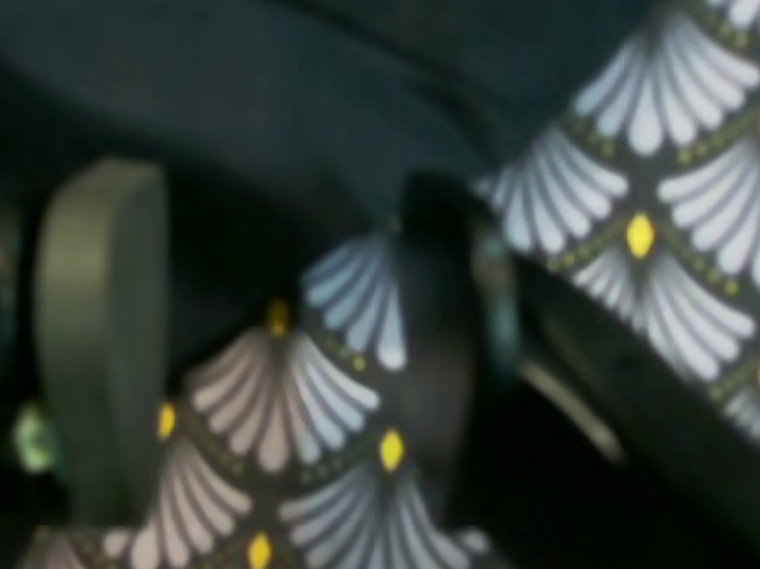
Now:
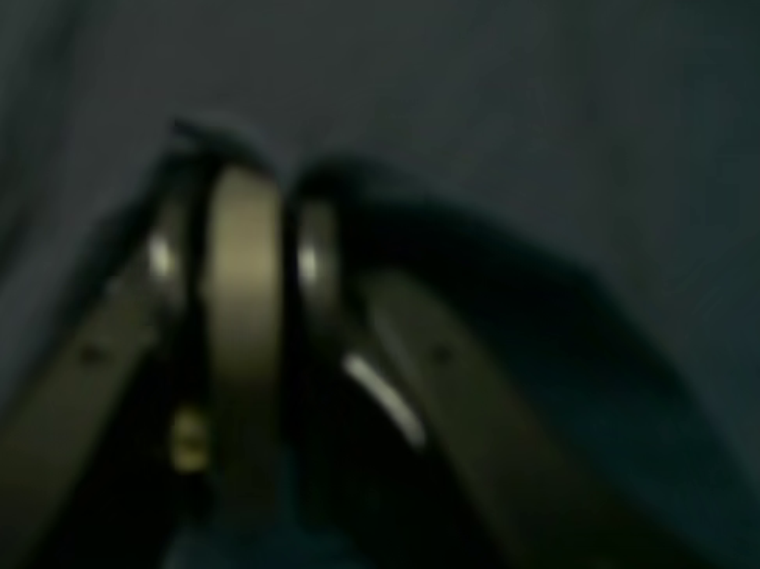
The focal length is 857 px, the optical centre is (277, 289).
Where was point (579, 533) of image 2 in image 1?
on the gripper
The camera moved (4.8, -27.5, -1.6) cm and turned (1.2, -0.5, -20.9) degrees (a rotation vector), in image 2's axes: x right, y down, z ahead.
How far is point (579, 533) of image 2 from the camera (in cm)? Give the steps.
In image 1: it moves with the camera, so can't triangulate
Depth ≈ 6.2 cm
